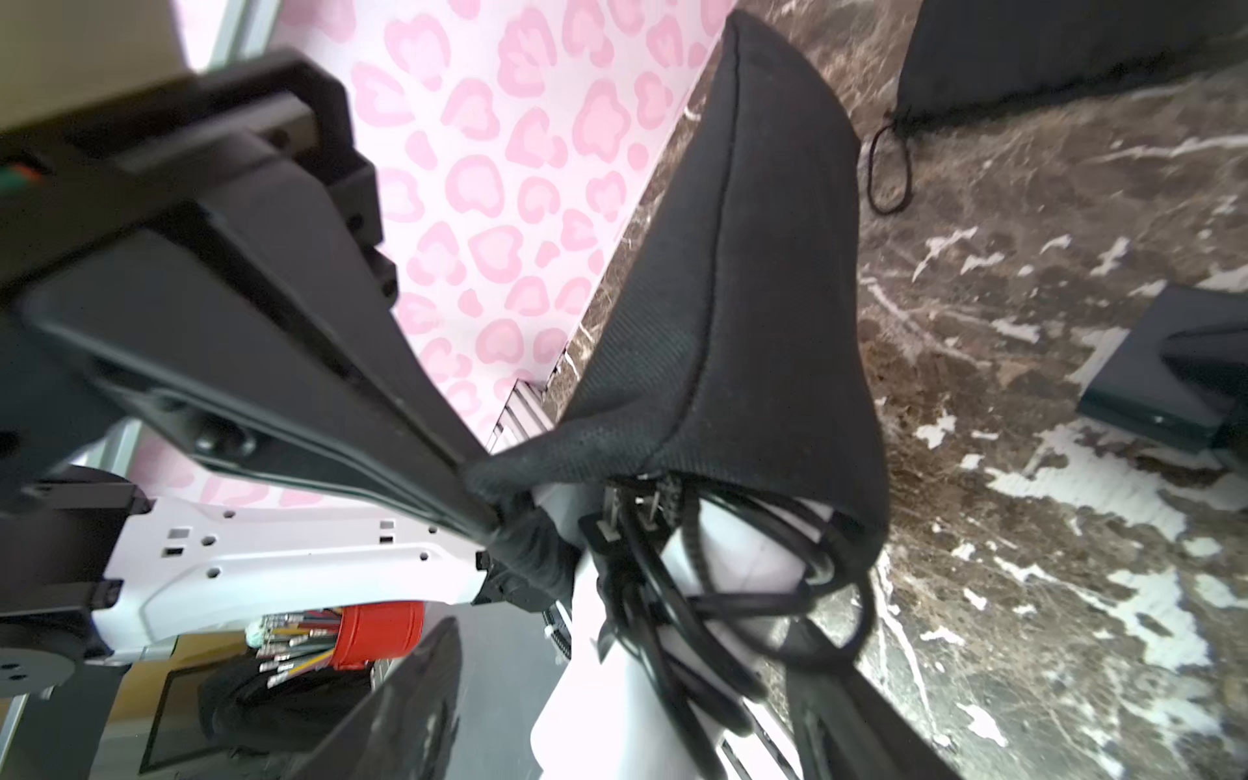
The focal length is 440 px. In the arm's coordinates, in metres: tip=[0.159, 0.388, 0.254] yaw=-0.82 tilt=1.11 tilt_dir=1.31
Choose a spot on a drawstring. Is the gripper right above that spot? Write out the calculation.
Drawstring: at (907, 196)
Going straight down, the gripper lands at: (934, 612)
Offset right in the picture ≈ 0.045 m (measured in the arm's xy plane; from this camera angle, the point appears left of the landing spot)
Offset up in the picture ≈ 0.258 m
Picture right, in the arm's axes = (cos(yaw), sin(yaw)) = (cos(-0.82), sin(-0.82)) = (0.682, -0.731)
Picture up, in the arm's axes = (-sin(yaw), cos(yaw)) = (0.731, 0.682)
Move = offset right × picture right + offset up × picture up = 0.045 × (0.682, -0.731) + 0.258 × (0.731, 0.682) = (0.219, 0.143) m
Target = tip + move = (0.159, 0.388) + (0.219, 0.143) = (0.378, 0.531) m
Distance to move = √(0.219² + 0.143²) = 0.262 m
Lined up (within 0.02 m)? 0.262 ≥ 0.02, so no
